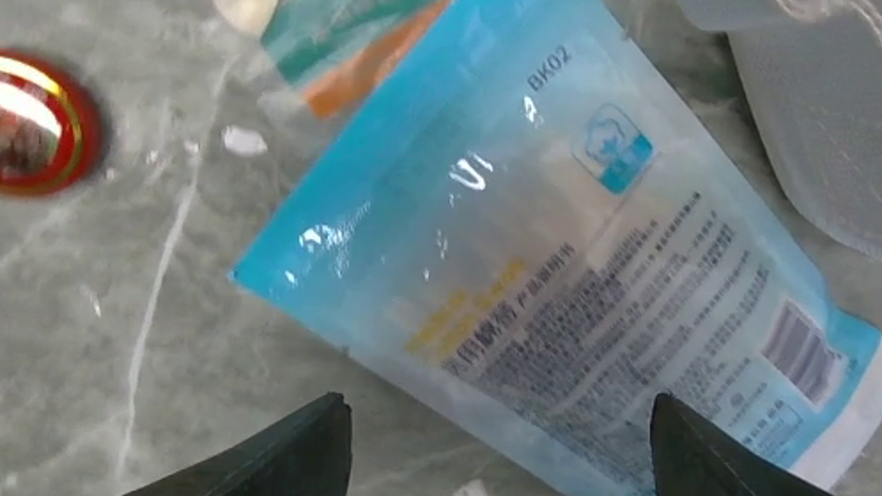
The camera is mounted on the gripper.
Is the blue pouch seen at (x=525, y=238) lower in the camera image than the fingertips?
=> No
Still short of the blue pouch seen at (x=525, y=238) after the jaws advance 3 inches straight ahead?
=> No
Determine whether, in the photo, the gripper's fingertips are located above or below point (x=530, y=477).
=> Above
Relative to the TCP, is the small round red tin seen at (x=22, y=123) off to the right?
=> No
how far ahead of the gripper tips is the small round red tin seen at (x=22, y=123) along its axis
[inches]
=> 0.9 inches
